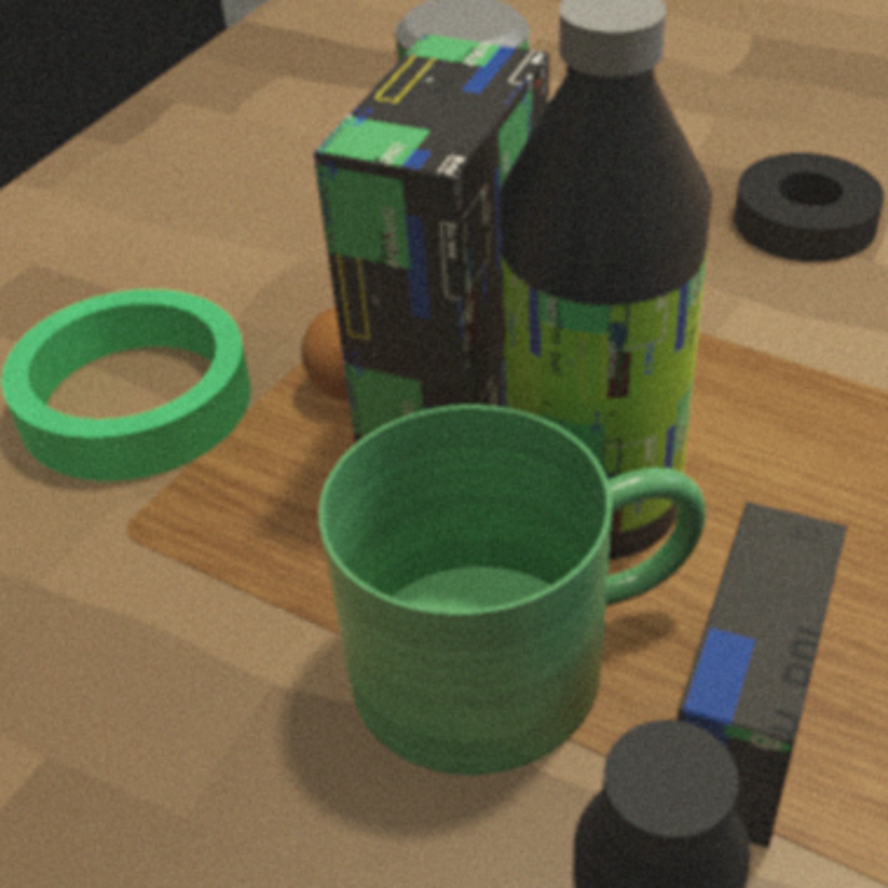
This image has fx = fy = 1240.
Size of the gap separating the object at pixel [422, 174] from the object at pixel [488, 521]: 31 mm
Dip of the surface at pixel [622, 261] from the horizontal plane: 88 degrees
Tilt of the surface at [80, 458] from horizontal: 90 degrees
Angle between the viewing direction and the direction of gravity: 47 degrees
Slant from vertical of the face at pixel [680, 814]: 90 degrees
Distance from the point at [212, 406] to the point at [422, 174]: 161 mm
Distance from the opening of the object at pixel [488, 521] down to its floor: 77 mm
